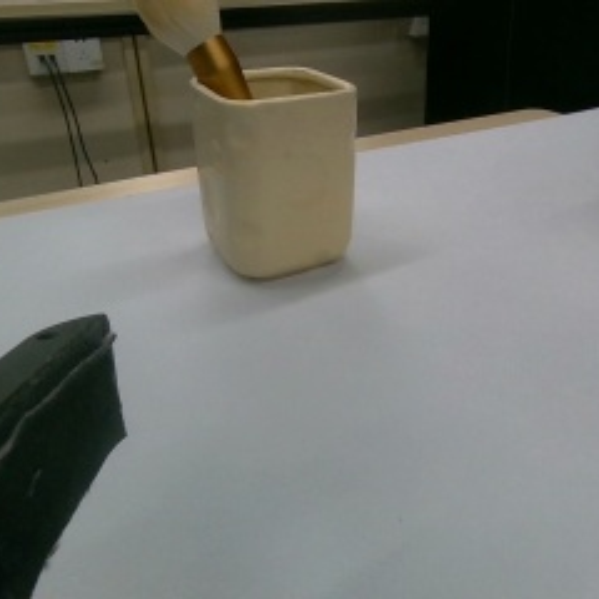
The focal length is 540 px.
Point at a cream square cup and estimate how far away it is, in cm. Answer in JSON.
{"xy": [278, 138], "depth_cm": 28.8}
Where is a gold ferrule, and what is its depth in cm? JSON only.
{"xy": [213, 61], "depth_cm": 30.4}
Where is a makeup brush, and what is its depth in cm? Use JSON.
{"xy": [178, 33], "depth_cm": 29.4}
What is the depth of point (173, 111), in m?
1.517
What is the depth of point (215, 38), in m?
0.302
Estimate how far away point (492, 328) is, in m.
0.298
